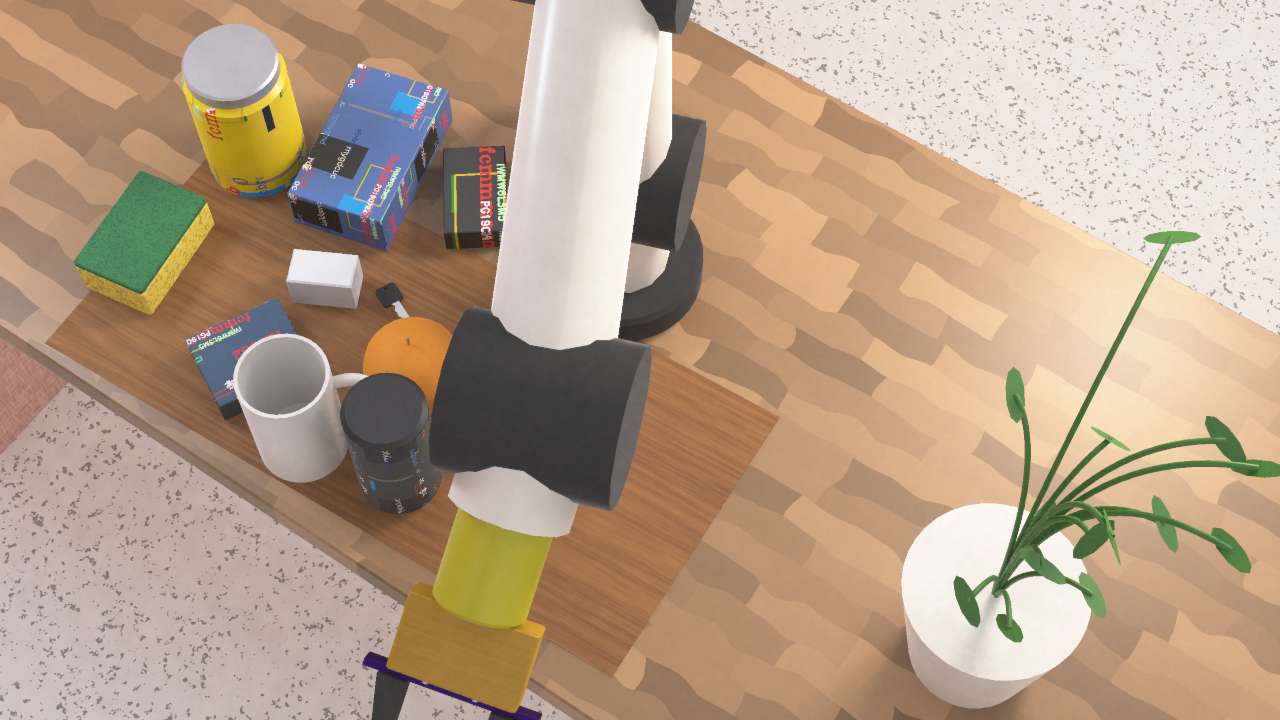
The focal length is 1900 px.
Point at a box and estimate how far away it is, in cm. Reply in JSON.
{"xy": [371, 157], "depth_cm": 162.0}
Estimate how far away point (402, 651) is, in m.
1.209
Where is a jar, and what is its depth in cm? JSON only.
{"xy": [244, 110], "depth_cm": 154.6}
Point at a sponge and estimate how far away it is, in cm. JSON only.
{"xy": [144, 242], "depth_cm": 158.5}
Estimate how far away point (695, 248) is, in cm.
159.1
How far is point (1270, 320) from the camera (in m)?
2.380
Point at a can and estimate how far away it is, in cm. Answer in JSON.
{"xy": [390, 442], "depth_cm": 140.6}
